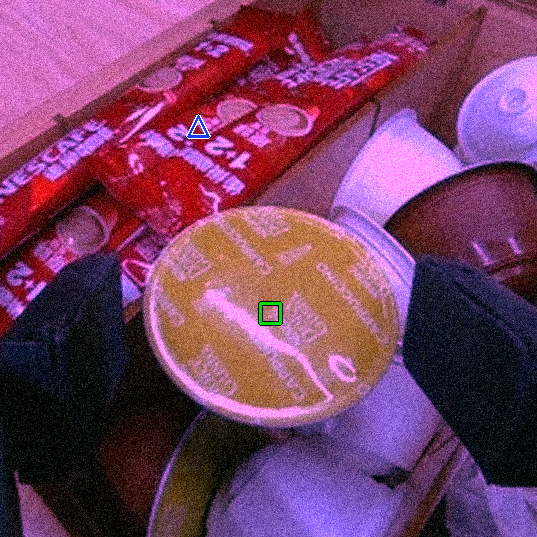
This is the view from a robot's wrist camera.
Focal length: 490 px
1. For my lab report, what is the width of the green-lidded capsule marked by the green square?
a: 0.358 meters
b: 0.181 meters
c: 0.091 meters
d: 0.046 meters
d: 0.046 meters
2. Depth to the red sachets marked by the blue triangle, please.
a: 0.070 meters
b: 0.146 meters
b: 0.146 meters
